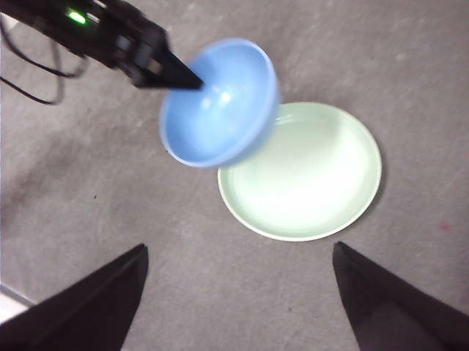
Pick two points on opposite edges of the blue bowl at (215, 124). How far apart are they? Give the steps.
True size ≈ 14.5 cm
Edge pixels: (182, 163), (264, 53)
Apparent size = √((264 - 182)² + (163 - 53)²) = 137 px
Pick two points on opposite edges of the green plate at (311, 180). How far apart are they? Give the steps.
True size ≈ 19.5 cm
Edge pixels: (253, 230), (358, 121)
Apparent size = √((358 - 253)² + (230 - 121)²) = 151 px
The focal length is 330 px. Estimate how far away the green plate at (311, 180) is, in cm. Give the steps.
Distance = focal length · true size / apparent size = 330 · 19.5 / 151 = 42.6 cm
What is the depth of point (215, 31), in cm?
61.7
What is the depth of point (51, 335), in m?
0.07
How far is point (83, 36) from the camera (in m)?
0.31
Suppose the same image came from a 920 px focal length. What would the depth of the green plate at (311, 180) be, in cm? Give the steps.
Distance = focal length · true size / apparent size = 920 · 19.5 / 151 = 118.8 cm
